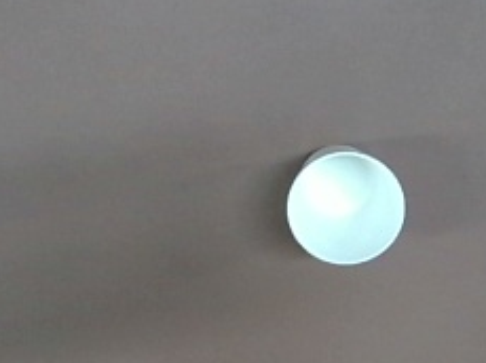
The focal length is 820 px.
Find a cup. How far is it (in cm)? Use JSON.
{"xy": [345, 203], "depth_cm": 56.0}
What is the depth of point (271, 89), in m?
0.596
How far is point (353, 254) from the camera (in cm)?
54.9
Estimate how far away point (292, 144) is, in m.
0.607
